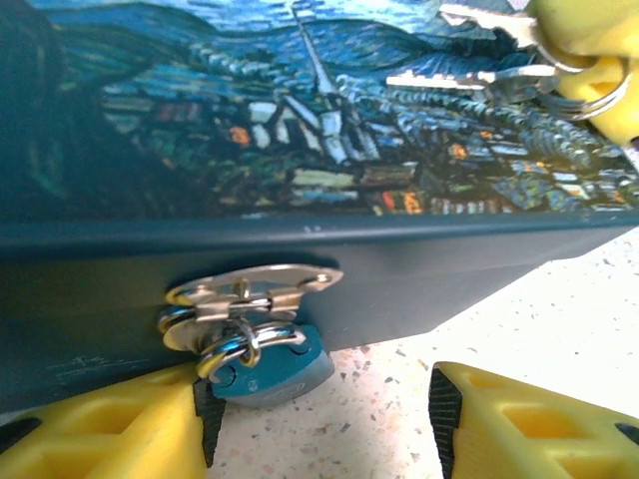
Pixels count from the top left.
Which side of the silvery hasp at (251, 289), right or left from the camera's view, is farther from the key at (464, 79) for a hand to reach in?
Left.
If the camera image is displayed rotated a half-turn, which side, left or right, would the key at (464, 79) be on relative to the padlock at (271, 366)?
Left.
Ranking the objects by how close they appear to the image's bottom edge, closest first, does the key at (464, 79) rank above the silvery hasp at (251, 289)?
No.
